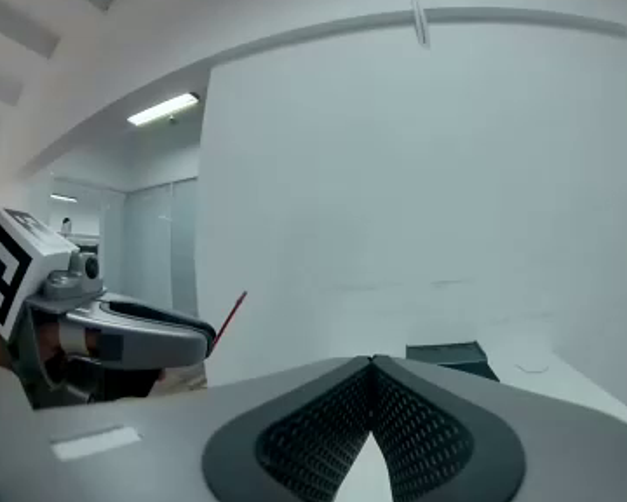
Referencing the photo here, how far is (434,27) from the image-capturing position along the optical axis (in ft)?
2.657

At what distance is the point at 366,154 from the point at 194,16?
58.04 inches

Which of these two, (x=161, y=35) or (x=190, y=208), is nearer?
(x=161, y=35)

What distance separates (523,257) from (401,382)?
2.941 ft

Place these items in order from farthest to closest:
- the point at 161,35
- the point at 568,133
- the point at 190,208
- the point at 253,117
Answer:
1. the point at 190,208
2. the point at 161,35
3. the point at 253,117
4. the point at 568,133

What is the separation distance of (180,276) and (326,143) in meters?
3.342

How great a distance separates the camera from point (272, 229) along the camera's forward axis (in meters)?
1.025

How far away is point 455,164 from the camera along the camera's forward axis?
0.784m

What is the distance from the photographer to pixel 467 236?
76.7cm

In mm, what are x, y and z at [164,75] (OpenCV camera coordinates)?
(-893, -956, 1284)

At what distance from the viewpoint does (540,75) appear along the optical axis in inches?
25.67

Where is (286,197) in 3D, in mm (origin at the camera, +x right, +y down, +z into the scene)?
(-106, -201, 1008)

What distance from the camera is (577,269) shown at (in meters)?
0.616

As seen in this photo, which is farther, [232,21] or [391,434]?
[232,21]

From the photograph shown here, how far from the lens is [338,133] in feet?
3.086

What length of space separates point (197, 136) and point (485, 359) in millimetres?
3795

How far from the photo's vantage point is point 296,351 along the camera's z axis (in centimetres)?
97.6

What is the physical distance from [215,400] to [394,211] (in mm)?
856

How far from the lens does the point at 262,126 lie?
1.066 metres

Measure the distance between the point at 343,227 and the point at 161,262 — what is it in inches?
145.74

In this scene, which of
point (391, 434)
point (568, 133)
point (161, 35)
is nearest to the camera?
point (391, 434)

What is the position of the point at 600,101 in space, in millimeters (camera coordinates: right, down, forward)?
(1099, -597, 555)

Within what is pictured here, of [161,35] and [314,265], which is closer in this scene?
[314,265]
